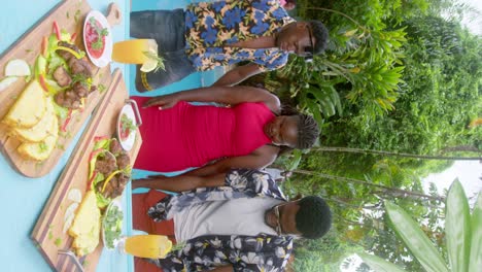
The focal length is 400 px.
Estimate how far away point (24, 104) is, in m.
0.930
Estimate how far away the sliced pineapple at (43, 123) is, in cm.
97.9
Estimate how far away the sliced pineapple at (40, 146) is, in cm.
100.0
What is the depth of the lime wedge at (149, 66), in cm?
152.2
